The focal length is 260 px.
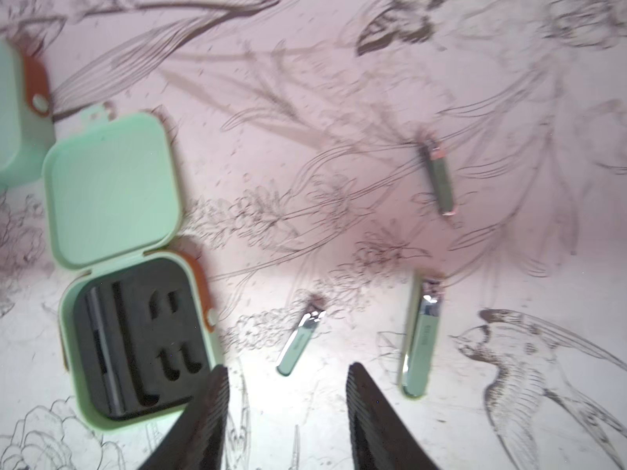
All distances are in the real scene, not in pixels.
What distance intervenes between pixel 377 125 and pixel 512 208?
0.114 metres

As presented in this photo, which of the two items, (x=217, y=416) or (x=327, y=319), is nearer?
(x=217, y=416)

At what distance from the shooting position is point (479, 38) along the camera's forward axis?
21.6cm

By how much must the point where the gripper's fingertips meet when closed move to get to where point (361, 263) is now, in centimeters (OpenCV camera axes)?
(4.4, -2.9, 10.9)

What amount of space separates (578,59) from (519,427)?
0.837 ft

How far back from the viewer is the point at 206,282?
0.656ft

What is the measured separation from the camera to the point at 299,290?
7.97 inches

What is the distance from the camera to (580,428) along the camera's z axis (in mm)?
202

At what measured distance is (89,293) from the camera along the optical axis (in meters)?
0.188

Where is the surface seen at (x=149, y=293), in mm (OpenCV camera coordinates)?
(-125, 42, 189)

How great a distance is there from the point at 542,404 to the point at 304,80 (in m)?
0.280

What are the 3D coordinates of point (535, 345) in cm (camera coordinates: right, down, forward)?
(15.5, 7.3, 20.4)

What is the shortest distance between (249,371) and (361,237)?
128 millimetres

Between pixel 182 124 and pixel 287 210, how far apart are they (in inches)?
4.36

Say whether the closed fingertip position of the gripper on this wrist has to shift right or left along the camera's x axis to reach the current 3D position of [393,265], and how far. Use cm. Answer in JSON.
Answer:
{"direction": "right", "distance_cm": 6.7}

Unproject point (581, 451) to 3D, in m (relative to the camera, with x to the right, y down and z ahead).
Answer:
(0.181, 0.137, 0.201)

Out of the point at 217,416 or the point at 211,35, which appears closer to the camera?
the point at 217,416

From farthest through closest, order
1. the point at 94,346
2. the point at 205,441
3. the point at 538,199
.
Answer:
1. the point at 538,199
2. the point at 94,346
3. the point at 205,441

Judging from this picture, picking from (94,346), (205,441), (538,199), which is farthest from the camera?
(538,199)

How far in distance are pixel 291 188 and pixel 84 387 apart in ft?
0.685

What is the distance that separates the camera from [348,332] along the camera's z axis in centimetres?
20.2

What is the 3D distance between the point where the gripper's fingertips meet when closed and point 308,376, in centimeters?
11.5

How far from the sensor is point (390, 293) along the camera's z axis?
204 mm

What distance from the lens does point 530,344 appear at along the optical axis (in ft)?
0.669

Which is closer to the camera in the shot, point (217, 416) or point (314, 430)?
point (217, 416)

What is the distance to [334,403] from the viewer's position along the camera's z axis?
19.9 centimetres

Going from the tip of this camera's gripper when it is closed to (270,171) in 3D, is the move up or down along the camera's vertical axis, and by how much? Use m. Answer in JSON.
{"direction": "up", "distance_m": 0.096}
